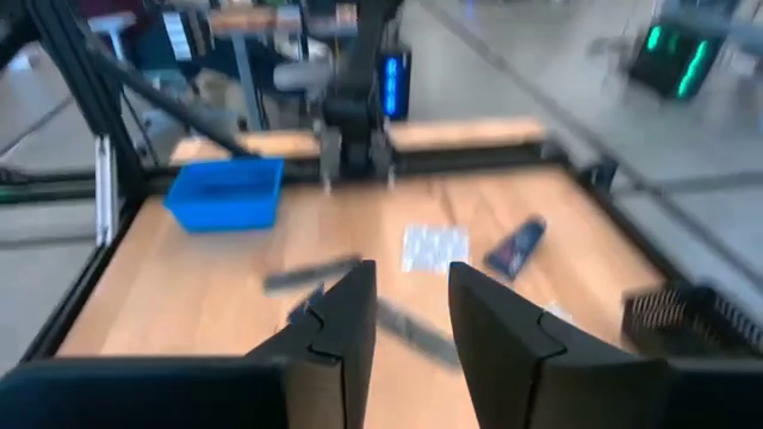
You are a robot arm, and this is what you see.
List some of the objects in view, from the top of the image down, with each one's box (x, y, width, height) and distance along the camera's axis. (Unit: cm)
1. black computer tower: [627, 19, 98, 81]; 303.9 cm
2. blue plastic bin: [165, 158, 119, 74]; 59.2 cm
3. small dark blue object: [484, 217, 61, 64]; 50.4 cm
4. small white object: [402, 225, 67, 49]; 53.5 cm
5. black mesh basket: [622, 286, 141, 72]; 42.9 cm

